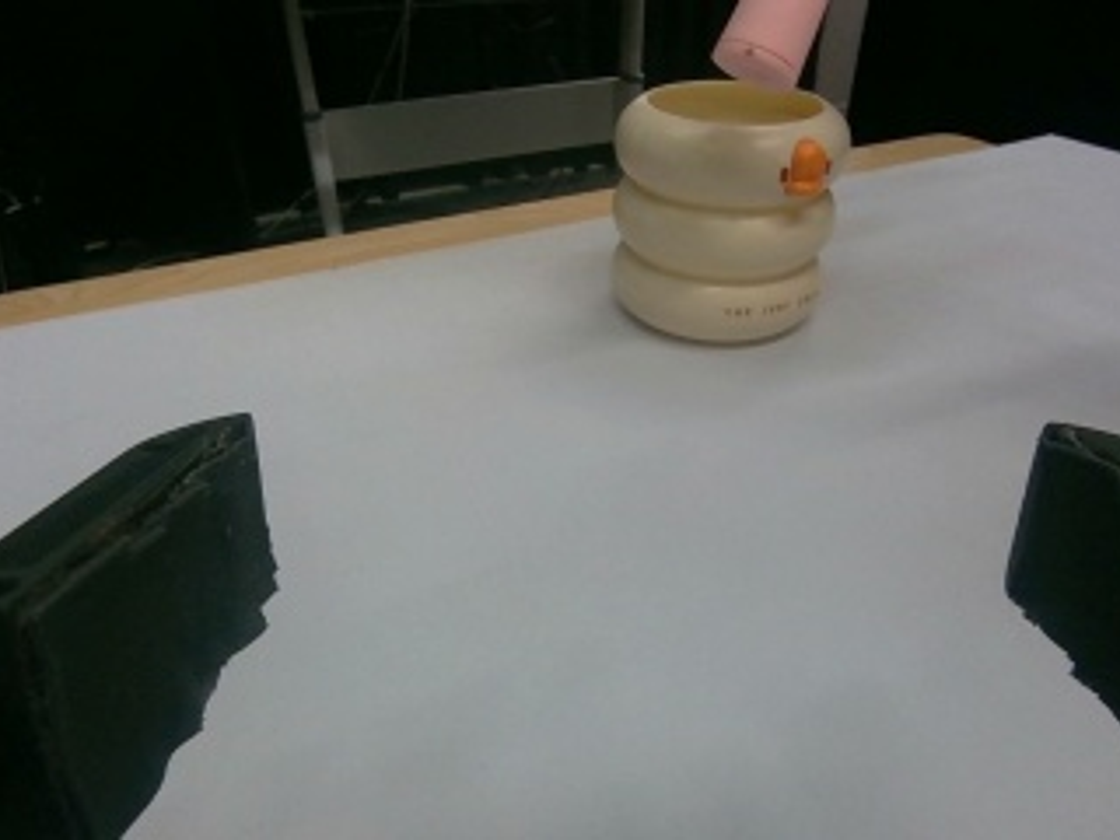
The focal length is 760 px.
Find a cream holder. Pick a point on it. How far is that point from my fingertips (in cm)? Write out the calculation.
Where the fingertips would meet: at (631, 471), depth ≈ 11.4 cm
Cream holder: at (729, 148), depth ≈ 30.5 cm
Ahead = object depth - fingertip depth = 30.5 - 11.4 = 19.1 cm
Right of the fingertips ≈ 5.6 cm
Down from the fingertips ≈ -11.7 cm
Distance = √(ahead² + right² + down²) = √(19.1² + 5.6² + (-11.7)²) = 23.1 cm
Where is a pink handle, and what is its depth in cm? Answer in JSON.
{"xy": [761, 54], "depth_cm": 24.9}
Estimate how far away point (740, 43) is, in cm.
24.9
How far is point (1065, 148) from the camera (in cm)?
60.3
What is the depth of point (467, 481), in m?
0.282
